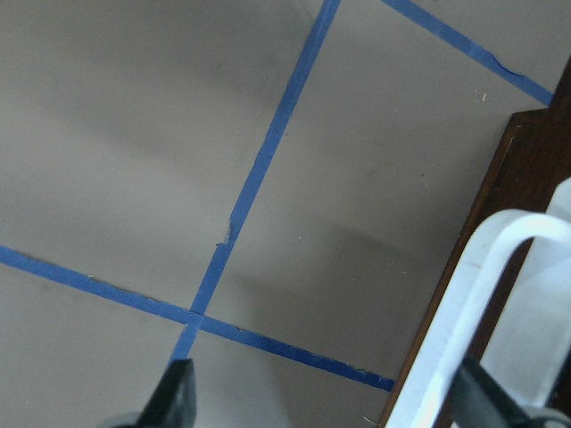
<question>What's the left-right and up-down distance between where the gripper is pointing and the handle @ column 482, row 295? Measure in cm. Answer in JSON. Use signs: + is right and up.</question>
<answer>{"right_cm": 5.8, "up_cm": 3.1}</answer>
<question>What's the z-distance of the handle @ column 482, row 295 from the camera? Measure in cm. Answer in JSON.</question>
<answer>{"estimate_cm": 14.7}</answer>
